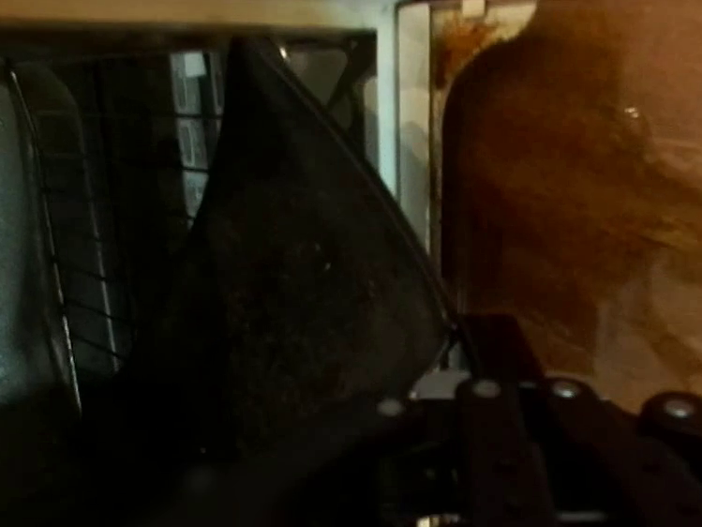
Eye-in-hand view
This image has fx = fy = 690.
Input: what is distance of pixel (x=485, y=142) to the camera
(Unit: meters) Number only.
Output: 0.260
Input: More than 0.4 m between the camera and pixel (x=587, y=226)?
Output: no
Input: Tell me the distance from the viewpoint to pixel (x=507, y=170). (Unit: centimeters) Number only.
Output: 25.7
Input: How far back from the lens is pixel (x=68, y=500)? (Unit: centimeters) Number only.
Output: 41.8
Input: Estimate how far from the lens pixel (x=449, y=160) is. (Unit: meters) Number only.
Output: 0.272
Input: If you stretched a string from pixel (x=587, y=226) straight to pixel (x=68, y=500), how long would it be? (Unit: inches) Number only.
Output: 13.7
